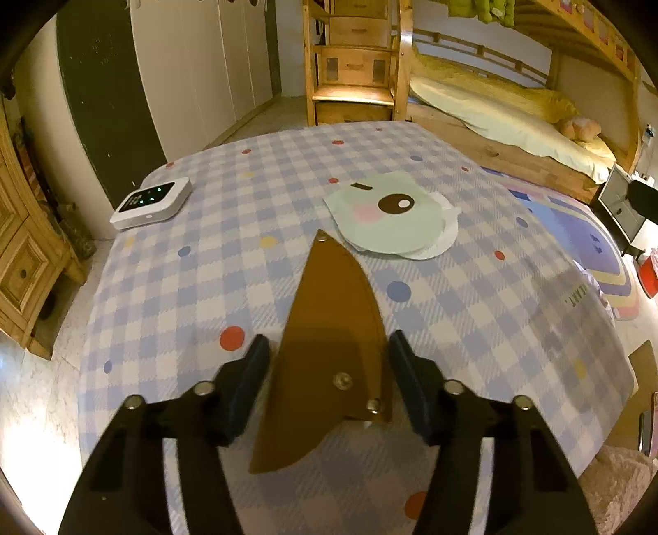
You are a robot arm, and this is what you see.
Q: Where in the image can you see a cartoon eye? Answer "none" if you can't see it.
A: 392,203
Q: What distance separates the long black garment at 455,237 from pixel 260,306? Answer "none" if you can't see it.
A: none
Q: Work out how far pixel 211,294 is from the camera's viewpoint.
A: About 148 mm.
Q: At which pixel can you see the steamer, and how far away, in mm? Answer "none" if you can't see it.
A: none
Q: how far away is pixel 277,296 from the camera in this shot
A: About 146 mm.
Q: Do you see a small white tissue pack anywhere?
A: No.
